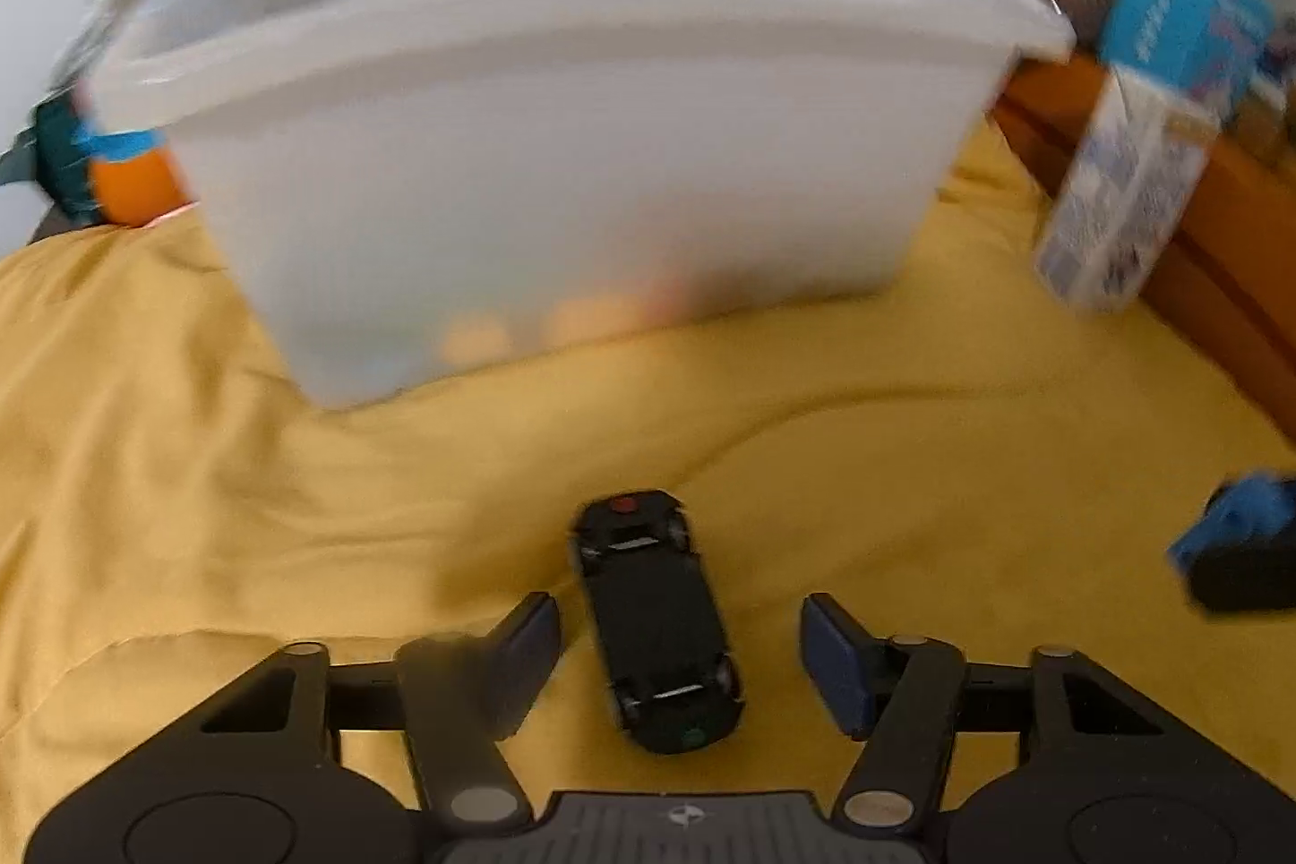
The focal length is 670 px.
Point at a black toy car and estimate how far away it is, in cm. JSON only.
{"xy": [677, 696], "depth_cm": 13.8}
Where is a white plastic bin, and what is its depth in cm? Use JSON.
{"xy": [467, 114], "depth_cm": 12.7}
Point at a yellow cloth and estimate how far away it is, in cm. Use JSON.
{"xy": [950, 453], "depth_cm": 20.6}
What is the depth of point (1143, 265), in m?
0.256
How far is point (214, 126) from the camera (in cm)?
10.0
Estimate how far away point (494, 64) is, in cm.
11.7
